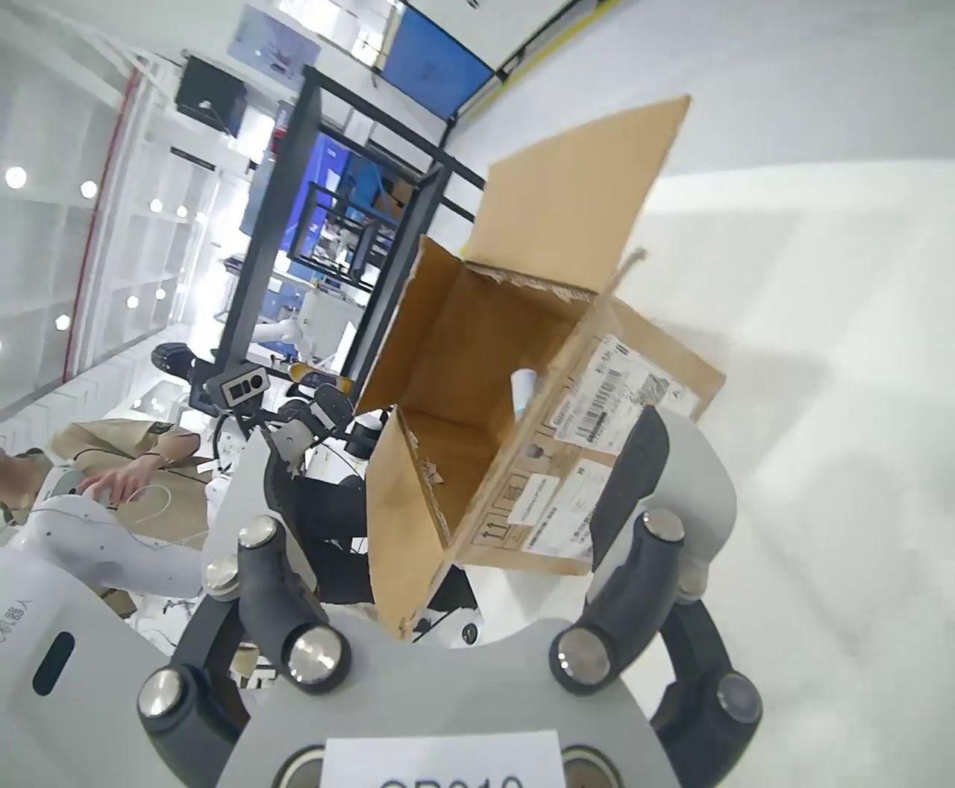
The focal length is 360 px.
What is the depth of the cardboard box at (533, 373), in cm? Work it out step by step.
Real size ≈ 44.1 cm
Endpoints: (507, 159), (559, 573)
Size in the image = √((559 - 507)² + (573 - 159)²) = 417 px
Distance = focal length × real size / size in the image = 360 × 44.1 / 417 = 38.1 cm
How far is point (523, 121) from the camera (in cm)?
257.4
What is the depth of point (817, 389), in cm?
24.5
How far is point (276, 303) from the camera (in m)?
3.616
